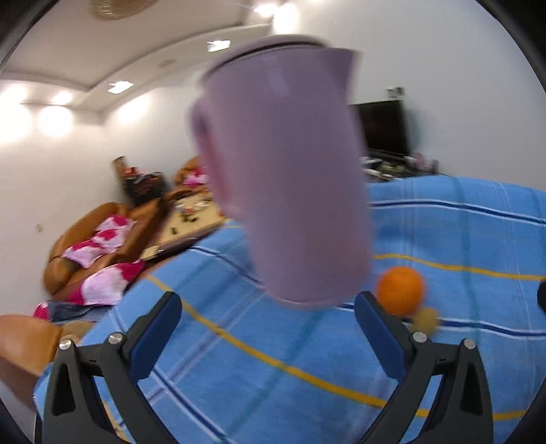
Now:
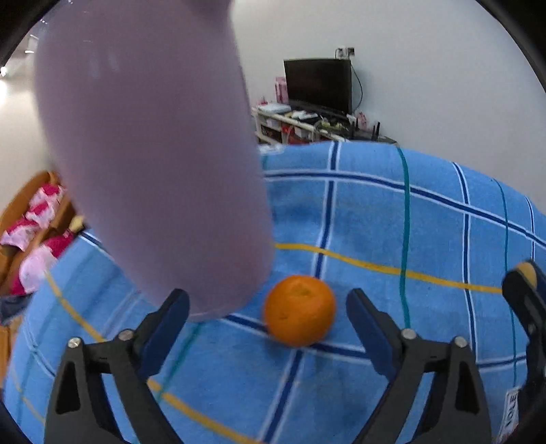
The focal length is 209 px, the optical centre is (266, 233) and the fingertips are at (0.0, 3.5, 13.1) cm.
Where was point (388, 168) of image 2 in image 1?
[448, 193]
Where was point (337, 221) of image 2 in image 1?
[416, 236]
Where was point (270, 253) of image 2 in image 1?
[370, 260]
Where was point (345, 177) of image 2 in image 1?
[417, 203]
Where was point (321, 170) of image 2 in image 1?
[400, 200]
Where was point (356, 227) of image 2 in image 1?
[430, 239]
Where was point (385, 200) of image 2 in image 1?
[449, 217]
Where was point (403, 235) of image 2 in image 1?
[465, 241]
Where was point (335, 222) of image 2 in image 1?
[415, 237]
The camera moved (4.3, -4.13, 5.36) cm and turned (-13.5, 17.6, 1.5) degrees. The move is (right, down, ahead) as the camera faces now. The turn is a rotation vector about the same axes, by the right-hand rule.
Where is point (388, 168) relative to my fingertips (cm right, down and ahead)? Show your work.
Same point in image 1: (448, 193)
Lens distortion: too large to triangulate
Depth ≈ 17.2 cm
Right of the camera ≈ 11.8 cm
Down from the camera ≈ -6.3 cm
From the fingertips = (right, down, depth) - fingertips = (11.8, -6.3, 17.2) - (0.0, 3.5, 13.1) = (11.8, -9.8, 4.1) cm
Between the fingers? no
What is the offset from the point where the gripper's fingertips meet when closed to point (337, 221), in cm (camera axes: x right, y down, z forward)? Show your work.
Same point in image 1: (416, 236)
Lens distortion: noticeable, but triangulation still works here
With the camera's turn undone = (416, 236) rotated by (13.5, -17.6, -1.5) degrees = (336, 186)
Disparity in y = 186 - 221 = -35 px
Pixels from centre = 186 - 233 = -47 px
Depth = (focal length · move down - pixels from centre · move ahead) / disparity = (209 · (-4.13) - (-47) · 5.36) / (-35) = (-863.17 - (-251.92)) / (-35) = -611.25 / (-35) = 17.5 cm
Right of the camera ≈ 6.2 cm
Down from the camera ≈ -1.1 cm
From the fingertips = (right, down, depth) - fingertips = (6.2, -1.1, 17.5) - (0.0, 3.5, 13.1) = (6.2, -4.6, 4.4) cm
Between the fingers? no
